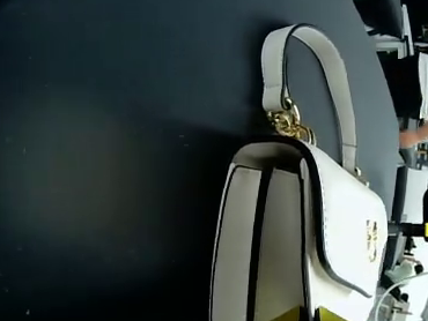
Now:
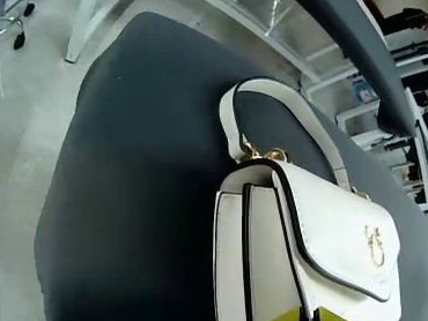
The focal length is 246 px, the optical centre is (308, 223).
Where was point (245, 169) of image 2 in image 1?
moved
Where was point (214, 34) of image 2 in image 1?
out of view
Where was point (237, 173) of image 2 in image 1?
moved
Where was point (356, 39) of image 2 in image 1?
out of view
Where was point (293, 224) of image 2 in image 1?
moved
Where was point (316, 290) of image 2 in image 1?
moved
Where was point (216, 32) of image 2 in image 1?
out of view
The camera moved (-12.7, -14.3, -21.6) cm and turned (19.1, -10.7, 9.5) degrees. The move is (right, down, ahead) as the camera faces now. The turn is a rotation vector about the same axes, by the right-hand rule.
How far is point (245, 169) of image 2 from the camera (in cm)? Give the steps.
Same point in image 1: it moved, so can't triangulate
Depth by eye ≈ 12.9 cm
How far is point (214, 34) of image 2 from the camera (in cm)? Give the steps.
Same point in image 1: out of view, so can't triangulate
Depth by eye ≈ 105.8 cm
